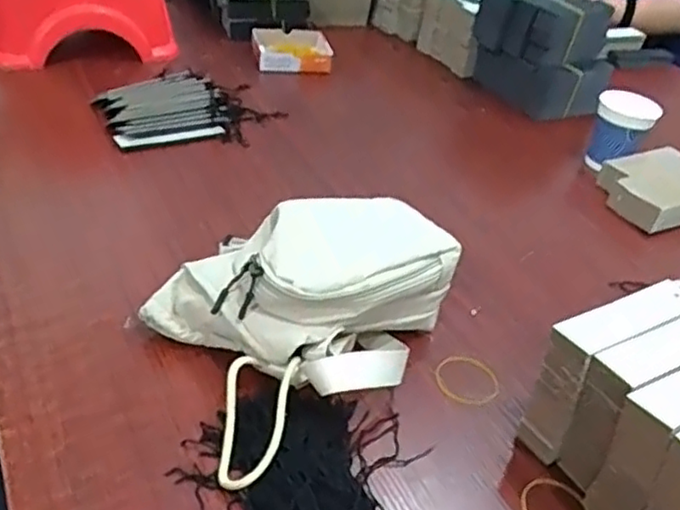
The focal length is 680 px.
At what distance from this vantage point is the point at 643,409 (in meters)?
0.399

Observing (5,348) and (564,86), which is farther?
(564,86)

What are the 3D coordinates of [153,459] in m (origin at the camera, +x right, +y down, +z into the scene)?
(-0.124, 0.135, 0.446)

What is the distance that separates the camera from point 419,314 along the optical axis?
1.807 ft

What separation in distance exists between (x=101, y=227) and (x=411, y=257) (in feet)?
1.794

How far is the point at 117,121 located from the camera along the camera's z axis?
31.19 inches

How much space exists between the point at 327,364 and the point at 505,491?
14.9cm

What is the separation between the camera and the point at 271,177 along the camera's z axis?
87.4cm

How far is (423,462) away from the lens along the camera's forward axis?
474 millimetres

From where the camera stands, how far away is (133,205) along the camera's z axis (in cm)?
88.5

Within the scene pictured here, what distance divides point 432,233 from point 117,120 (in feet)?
1.454

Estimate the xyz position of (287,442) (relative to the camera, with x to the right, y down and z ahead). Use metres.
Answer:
(-0.034, 0.123, 0.444)

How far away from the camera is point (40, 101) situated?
0.924 metres

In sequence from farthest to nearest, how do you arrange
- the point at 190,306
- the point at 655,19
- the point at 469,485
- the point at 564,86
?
the point at 655,19, the point at 564,86, the point at 190,306, the point at 469,485

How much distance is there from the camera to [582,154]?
90.7 cm

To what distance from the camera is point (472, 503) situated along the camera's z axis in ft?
1.486

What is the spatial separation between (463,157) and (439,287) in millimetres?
503

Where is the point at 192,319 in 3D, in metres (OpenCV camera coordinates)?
(-0.114, 0.050, 0.522)

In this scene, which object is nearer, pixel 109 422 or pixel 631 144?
pixel 109 422

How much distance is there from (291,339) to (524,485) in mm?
190

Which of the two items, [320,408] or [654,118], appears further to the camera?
[654,118]

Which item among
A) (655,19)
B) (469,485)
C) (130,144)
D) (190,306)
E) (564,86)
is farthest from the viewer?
(655,19)

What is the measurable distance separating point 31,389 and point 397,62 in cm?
79.9
